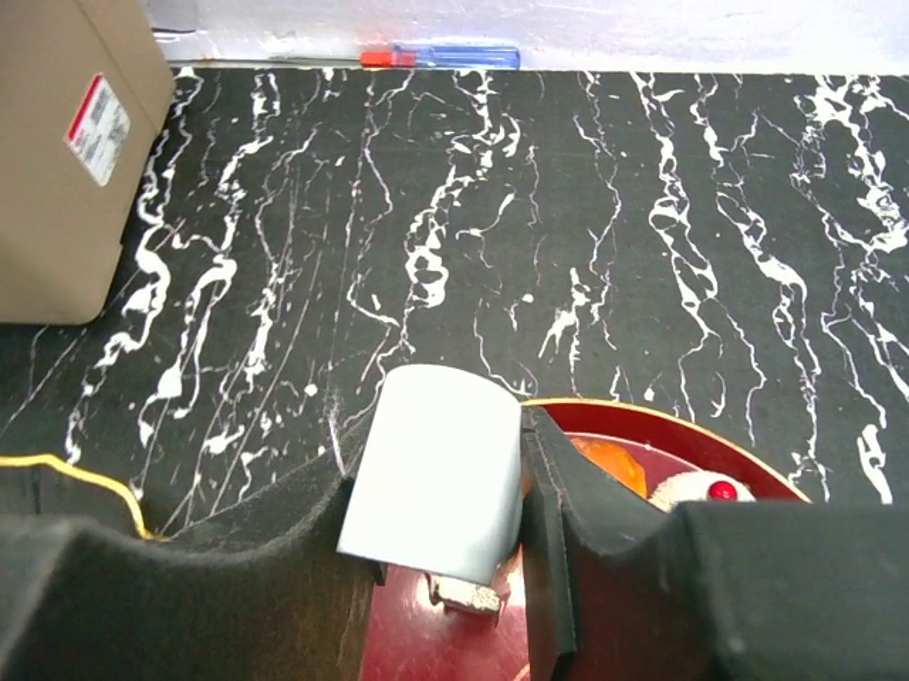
Looking at the white cylinder, how wide is it?
[a] 29 mm
[b] 14 mm
[c] 7 mm

a

Is the red tray nearer the camera than the white cylinder, or is it the reverse?
[a] the red tray
[b] the white cylinder

b

Compute the depth of the pen in camera coordinates.
[a] 2046 mm
[b] 460 mm
[c] 970 mm

b

